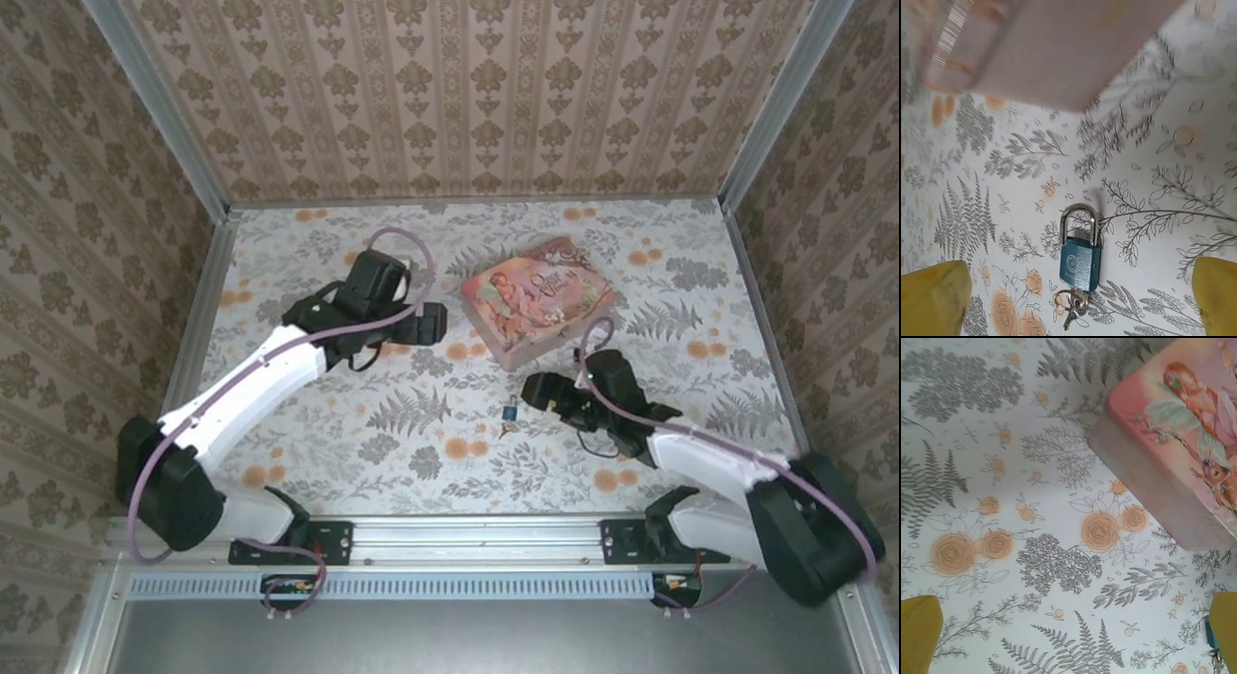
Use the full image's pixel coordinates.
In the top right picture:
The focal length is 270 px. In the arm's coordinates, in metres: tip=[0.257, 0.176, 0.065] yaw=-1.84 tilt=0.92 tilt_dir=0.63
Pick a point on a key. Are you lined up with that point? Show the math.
Key: at (1070, 309)
Going straight down, the gripper lands at: (1158, 247)
Offset right in the picture ≈ -0.060 m
Offset up in the picture ≈ -0.046 m
Picture right, in the arm's axes = (cos(yaw), sin(yaw)) = (cos(-1.84), sin(-1.84)) = (-0.266, -0.964)
Picture up, in the arm's axes = (-sin(yaw), cos(yaw)) = (0.964, -0.266)
Move = offset right · picture right + offset up · picture up = -0.060 · (-0.266, -0.964) + (-0.046) · (0.964, -0.266) = (-0.028, 0.070) m
Goal = tip + move = (0.257, 0.176) + (-0.028, 0.070) = (0.229, 0.246) m
Distance to move = √((-0.028)² + 0.070²) = 0.075 m
Lined up (within 0.02 m)? 0.075 ≥ 0.02, so no
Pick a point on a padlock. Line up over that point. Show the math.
Padlock: at (1079, 262)
Going straight down, the gripper lands at: (1158, 247)
Offset right in the picture ≈ -0.043 m
Offset up in the picture ≈ -0.012 m
Picture right, in the arm's axes = (cos(yaw), sin(yaw)) = (cos(-1.84), sin(-1.84)) = (-0.266, -0.964)
Picture up, in the arm's axes = (-sin(yaw), cos(yaw)) = (0.964, -0.266)
Move = offset right · picture right + offset up · picture up = -0.043 · (-0.266, -0.964) + (-0.012) · (0.964, -0.266) = (0.000, 0.045) m
Goal = tip + move = (0.257, 0.176) + (0.000, 0.045) = (0.257, 0.221) m
Distance to move = √(0.000² + 0.045²) = 0.045 m
Already lined up (within 0.02 m)? 0.045 ≥ 0.02, so no
